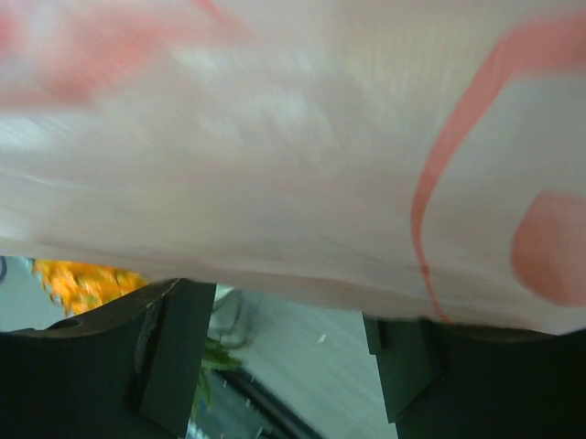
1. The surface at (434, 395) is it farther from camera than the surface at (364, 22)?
no
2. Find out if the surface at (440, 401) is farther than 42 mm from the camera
yes
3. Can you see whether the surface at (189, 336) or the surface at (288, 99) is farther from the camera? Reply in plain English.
The surface at (288, 99), I'd say.
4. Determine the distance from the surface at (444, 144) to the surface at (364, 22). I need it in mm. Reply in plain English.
Roughly 76 mm in a straight line.
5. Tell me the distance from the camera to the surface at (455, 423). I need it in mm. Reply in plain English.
71 mm from the camera.
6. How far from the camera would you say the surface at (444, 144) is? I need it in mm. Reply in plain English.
Roughly 193 mm.
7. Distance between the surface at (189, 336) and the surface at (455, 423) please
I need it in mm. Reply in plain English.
I'd say 78 mm.
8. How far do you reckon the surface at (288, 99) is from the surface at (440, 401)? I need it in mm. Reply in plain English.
roughly 161 mm
